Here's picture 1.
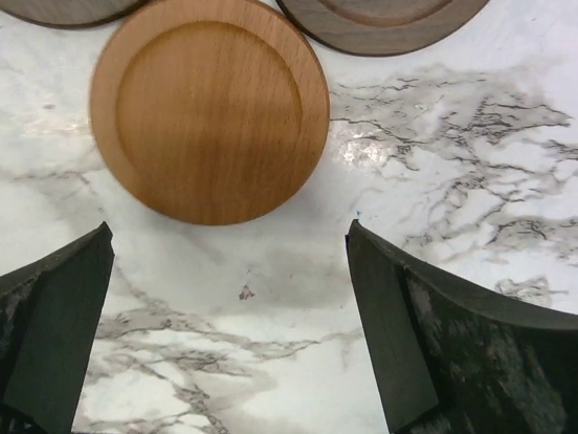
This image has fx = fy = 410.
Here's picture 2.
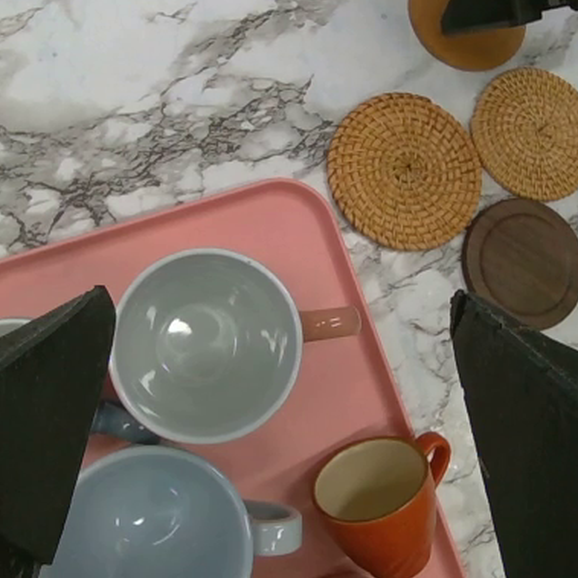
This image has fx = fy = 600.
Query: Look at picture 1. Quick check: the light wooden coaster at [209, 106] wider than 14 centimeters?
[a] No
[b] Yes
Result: a
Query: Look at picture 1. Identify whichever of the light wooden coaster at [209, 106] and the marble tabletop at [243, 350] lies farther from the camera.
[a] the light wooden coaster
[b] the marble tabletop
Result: b
